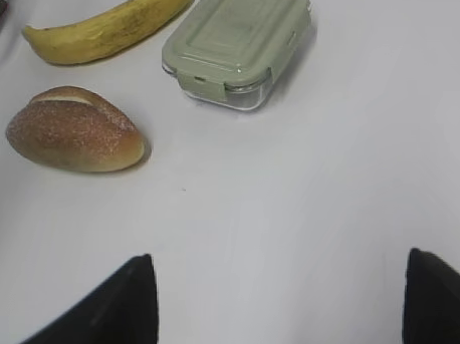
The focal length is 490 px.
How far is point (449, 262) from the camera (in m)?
0.358
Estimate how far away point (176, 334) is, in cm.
34.3
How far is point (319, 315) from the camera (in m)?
0.343
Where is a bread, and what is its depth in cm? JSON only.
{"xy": [73, 128], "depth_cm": 38.6}
